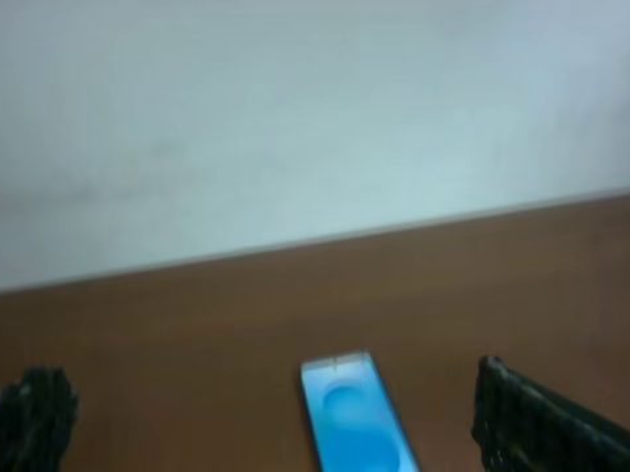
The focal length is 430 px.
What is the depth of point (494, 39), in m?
0.52
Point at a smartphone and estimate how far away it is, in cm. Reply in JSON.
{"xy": [358, 434], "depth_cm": 36.7}
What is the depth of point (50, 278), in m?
0.60
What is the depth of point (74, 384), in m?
0.45
